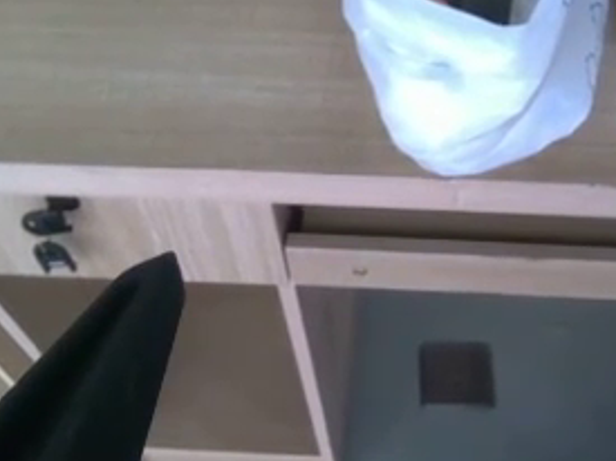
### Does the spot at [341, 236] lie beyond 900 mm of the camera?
No.

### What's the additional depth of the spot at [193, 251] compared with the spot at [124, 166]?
92 mm.

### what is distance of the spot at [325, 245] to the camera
555 mm.

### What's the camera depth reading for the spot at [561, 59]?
420 mm.

